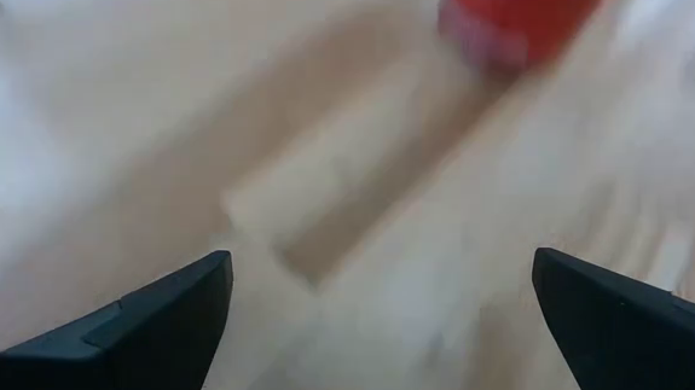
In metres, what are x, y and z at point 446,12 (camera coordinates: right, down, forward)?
(0.046, -0.086, 0.184)

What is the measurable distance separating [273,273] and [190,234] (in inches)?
1.17

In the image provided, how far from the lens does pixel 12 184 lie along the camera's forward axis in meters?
0.126

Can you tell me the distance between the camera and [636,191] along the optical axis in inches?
6.10

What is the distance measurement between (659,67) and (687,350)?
19.6 centimetres

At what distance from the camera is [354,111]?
15.9 centimetres

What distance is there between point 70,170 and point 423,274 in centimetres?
12.2

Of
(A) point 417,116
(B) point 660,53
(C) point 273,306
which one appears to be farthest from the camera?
(B) point 660,53

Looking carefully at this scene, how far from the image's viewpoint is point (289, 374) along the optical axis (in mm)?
106

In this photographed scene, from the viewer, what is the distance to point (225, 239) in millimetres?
124

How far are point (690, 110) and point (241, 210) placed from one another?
0.694ft

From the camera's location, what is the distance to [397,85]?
17.0cm

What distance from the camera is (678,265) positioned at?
13.9cm

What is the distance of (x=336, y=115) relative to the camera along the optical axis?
0.157m

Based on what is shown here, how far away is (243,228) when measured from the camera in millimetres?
127

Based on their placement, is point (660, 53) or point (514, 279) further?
point (660, 53)

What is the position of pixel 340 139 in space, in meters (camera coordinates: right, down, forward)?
(-0.003, -0.021, 0.151)

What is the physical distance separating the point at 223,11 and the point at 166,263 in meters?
0.125

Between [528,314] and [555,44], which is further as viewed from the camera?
[555,44]

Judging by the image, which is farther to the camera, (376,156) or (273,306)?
(376,156)

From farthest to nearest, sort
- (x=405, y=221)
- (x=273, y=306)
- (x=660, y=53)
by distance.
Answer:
(x=660, y=53) → (x=405, y=221) → (x=273, y=306)

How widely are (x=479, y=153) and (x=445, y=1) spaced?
0.079 meters

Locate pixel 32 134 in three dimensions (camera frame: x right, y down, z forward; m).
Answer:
(-0.110, -0.021, 0.136)
